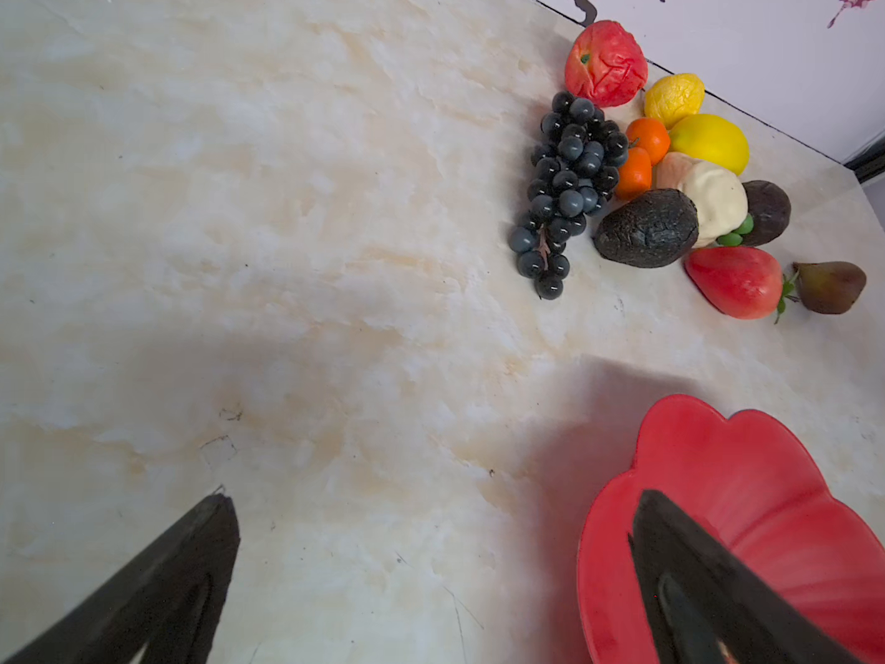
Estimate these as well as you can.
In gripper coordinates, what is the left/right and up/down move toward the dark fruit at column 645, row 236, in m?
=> Right by 0.166 meters, down by 0.027 meters.
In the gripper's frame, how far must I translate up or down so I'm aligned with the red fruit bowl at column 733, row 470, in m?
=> Down by 0.138 meters.
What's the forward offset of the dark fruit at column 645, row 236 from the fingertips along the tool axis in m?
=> 0.237 meters.
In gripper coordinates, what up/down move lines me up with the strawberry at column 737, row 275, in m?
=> Down by 0.067 meters.
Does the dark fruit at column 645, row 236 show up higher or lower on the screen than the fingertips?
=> Higher.
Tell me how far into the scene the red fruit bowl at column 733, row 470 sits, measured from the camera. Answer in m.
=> 0.273 meters.
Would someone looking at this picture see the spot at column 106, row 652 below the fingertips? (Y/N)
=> Y.
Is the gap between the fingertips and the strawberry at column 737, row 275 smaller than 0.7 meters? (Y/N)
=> Y.
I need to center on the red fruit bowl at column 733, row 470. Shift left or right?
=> Right.
